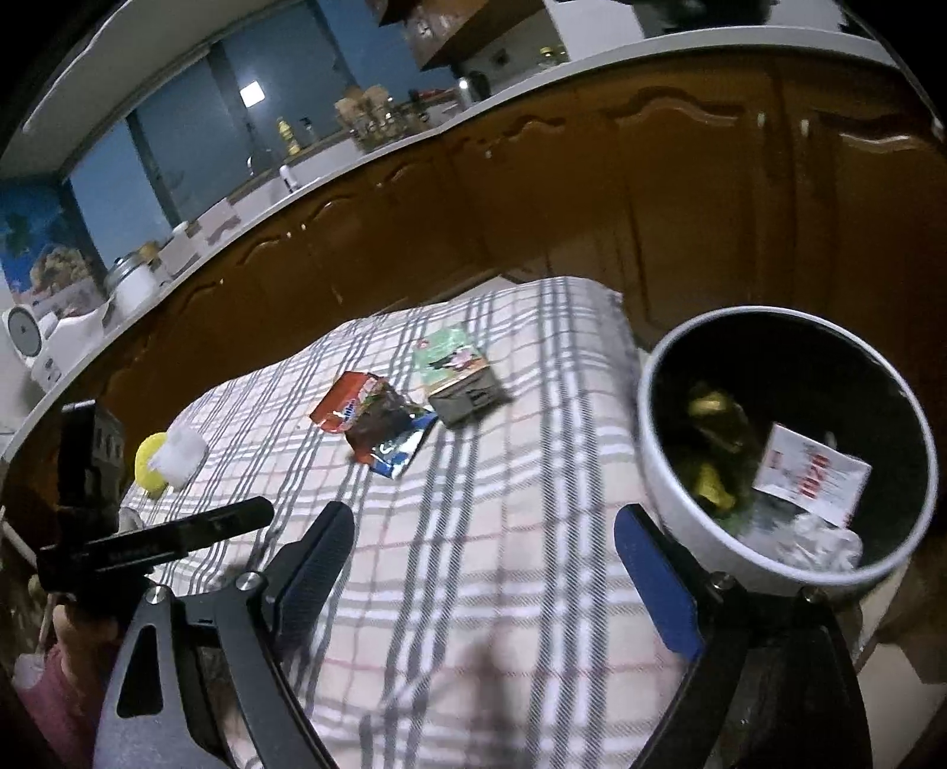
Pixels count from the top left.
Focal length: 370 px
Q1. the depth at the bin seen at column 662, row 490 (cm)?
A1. 15 centimeters

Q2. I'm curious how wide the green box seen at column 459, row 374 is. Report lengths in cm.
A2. 5 centimeters

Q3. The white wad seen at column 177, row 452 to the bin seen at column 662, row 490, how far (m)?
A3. 0.53 meters

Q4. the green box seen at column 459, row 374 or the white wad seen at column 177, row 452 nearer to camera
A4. the green box

